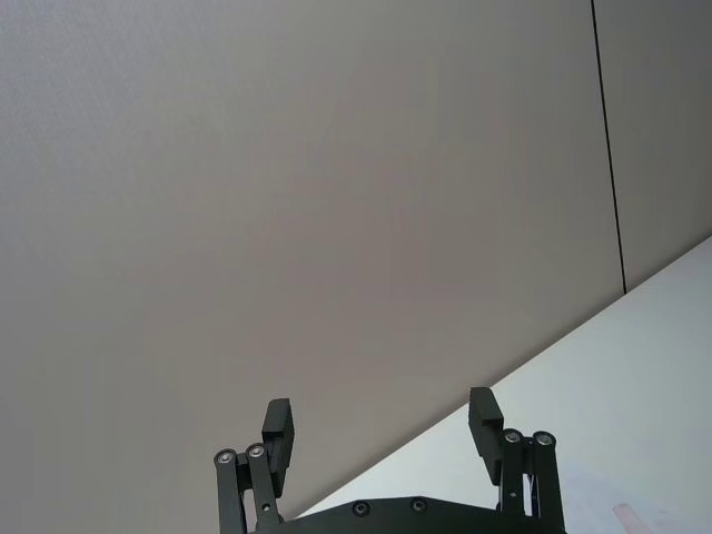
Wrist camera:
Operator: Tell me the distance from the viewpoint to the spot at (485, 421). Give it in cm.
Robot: 16.4 cm.
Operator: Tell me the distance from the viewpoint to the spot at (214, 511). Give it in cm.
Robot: 33.6 cm.
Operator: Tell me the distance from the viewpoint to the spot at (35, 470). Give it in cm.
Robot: 27.8 cm.
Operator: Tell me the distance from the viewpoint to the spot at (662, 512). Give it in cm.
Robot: 28.4 cm.
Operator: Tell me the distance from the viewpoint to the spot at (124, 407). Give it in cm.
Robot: 29.8 cm.
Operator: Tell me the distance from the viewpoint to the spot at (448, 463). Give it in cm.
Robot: 37.3 cm.
